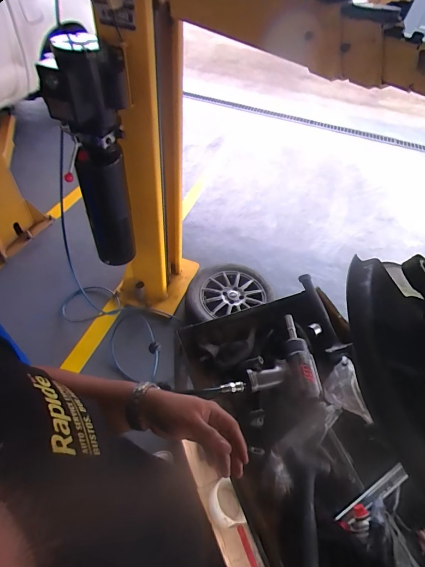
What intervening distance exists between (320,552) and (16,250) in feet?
7.47

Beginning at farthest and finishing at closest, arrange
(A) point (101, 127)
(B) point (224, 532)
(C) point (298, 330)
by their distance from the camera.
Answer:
(B) point (224, 532) → (A) point (101, 127) → (C) point (298, 330)

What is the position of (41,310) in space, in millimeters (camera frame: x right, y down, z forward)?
(-1039, 165, 1896)

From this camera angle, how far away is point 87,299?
1822 mm

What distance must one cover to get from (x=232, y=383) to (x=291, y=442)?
0.566 feet

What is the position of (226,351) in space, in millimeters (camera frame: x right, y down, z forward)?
(37, 180, 826)

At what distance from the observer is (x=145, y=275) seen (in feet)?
6.16

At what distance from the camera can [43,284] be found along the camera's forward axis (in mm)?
1973

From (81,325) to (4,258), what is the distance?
0.79 meters

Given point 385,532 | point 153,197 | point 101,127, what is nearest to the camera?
point 385,532

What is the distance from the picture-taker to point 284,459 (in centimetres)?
64.2

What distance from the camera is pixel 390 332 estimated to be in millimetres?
200

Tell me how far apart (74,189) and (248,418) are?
2.00 metres

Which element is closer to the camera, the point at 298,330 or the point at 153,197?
the point at 298,330

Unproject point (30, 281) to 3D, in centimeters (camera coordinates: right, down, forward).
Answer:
(-116.5, -1.2, 199.2)

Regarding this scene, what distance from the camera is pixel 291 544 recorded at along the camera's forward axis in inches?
21.31

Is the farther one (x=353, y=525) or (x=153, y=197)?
(x=153, y=197)

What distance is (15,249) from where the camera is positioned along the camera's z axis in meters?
2.09

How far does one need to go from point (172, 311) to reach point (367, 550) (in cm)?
147.0

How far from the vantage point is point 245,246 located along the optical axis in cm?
239.4

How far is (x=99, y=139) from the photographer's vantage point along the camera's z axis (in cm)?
103.8

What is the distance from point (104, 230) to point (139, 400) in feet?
3.35
